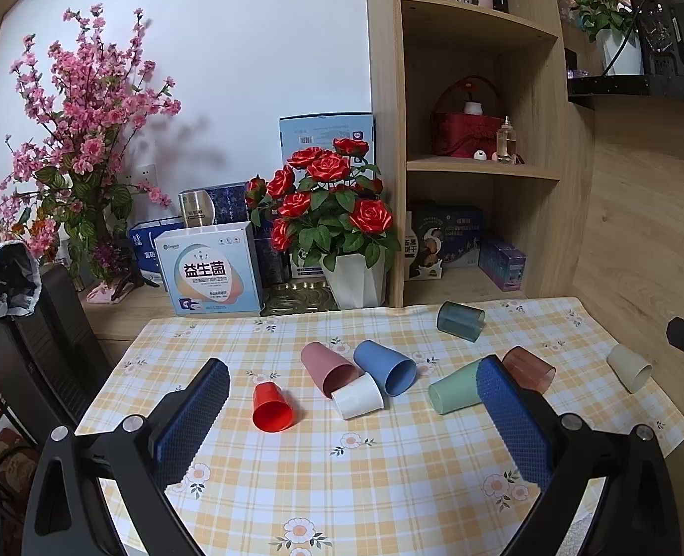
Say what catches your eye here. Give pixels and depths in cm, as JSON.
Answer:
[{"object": "yellow checked tablecloth", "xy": [353, 488], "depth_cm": 34.8}]

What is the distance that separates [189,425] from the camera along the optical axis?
0.079m

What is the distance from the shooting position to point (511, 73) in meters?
0.676

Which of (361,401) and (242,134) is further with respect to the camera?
(242,134)

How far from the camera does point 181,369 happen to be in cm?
57.3

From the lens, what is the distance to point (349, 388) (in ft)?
1.503

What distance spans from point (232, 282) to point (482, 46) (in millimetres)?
1005

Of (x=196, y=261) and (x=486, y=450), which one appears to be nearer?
(x=486, y=450)

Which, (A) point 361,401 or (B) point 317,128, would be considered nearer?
(A) point 361,401

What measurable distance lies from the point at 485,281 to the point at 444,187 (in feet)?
1.117

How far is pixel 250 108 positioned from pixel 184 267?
0.540 metres

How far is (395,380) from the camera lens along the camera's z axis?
521 mm

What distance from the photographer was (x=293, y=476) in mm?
367

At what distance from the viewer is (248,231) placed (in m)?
0.762

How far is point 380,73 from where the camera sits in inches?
25.44

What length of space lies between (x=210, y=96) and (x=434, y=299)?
962mm

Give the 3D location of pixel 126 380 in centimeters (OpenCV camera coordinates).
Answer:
(-47.8, 22.8, 52.5)

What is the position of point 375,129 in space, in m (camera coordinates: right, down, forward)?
(0.095, -0.426, 0.804)
